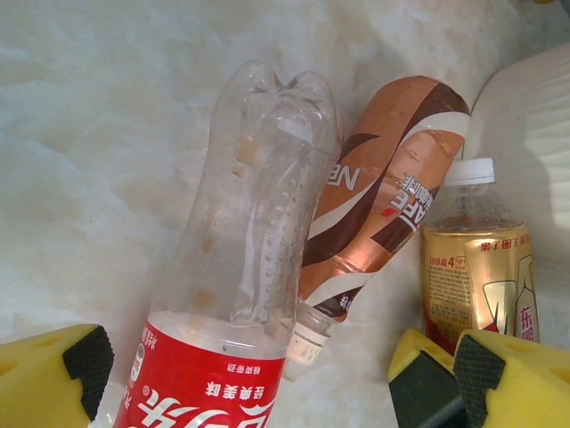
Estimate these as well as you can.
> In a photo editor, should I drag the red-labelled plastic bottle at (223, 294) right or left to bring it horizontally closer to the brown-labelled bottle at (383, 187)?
Right.
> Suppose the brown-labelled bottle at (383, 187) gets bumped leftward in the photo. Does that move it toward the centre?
Yes.
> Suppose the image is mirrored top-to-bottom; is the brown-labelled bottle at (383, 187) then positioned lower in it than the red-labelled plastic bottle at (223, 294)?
Yes.
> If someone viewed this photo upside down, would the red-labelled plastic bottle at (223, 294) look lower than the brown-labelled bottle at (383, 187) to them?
No.
